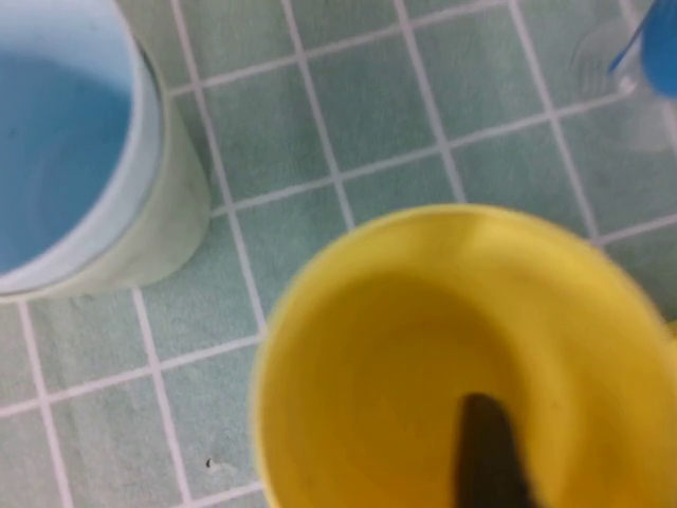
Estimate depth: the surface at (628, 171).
24.0 cm
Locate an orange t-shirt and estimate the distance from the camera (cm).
No orange t-shirt in this image
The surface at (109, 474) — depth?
22.8 cm
